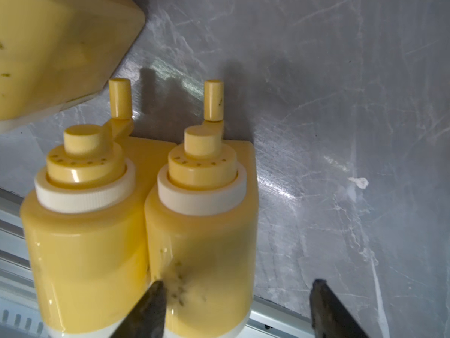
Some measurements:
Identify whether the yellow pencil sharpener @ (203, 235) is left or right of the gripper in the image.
left
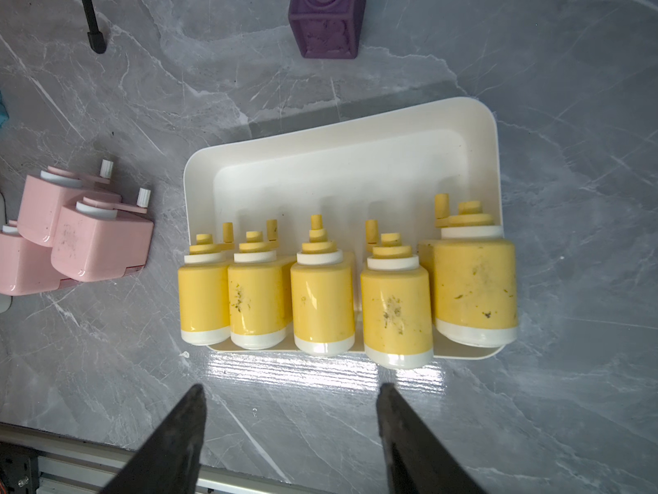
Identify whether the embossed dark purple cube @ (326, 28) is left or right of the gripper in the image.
right
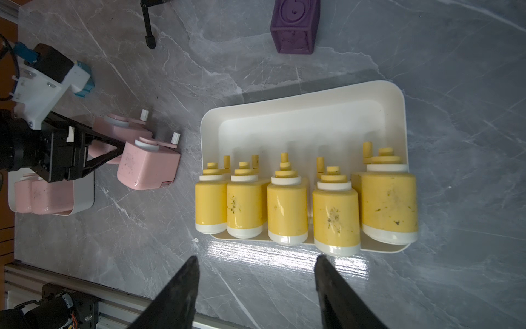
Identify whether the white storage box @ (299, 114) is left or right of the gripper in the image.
right
